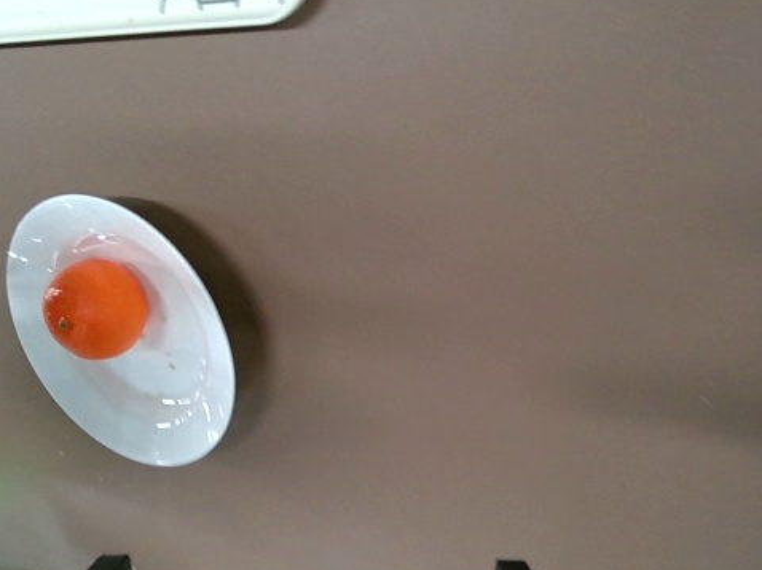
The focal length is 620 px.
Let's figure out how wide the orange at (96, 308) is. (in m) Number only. 0.07
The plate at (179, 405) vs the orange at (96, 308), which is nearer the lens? orange
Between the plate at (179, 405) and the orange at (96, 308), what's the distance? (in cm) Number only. 11
